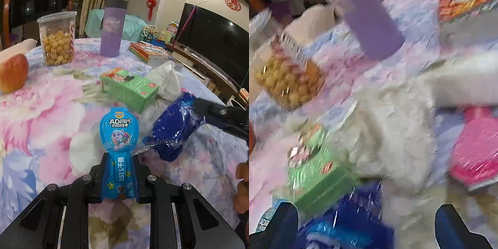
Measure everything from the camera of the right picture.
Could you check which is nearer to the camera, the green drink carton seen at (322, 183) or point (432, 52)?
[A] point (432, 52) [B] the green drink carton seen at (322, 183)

B

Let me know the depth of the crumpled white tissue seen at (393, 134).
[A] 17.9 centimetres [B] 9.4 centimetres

A

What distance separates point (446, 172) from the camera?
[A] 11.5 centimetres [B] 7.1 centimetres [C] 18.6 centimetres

C

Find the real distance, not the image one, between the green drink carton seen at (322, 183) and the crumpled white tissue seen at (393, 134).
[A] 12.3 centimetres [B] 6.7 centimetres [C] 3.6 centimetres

B

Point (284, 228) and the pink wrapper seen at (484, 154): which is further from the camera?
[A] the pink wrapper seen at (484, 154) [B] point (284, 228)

A

